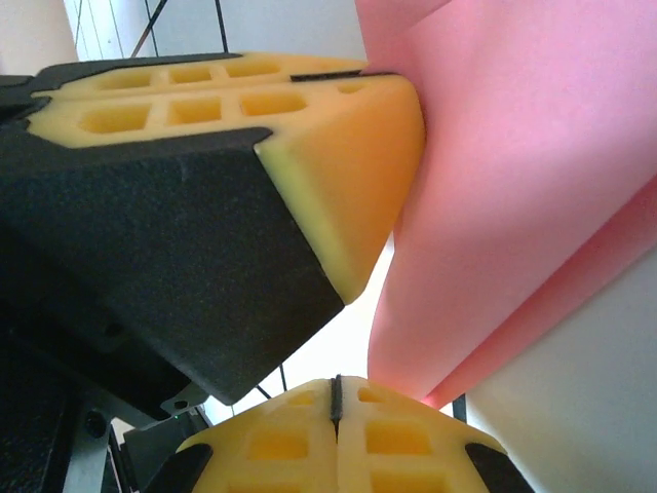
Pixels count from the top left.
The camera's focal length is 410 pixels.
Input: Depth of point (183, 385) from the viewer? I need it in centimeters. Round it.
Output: 9 centimeters
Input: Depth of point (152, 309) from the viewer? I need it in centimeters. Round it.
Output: 6 centimeters
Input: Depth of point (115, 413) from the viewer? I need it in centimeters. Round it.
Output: 8 centimeters
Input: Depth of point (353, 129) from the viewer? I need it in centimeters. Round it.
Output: 6 centimeters
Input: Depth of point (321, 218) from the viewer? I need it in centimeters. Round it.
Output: 6 centimeters
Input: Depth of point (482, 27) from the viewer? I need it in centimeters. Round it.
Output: 7 centimeters
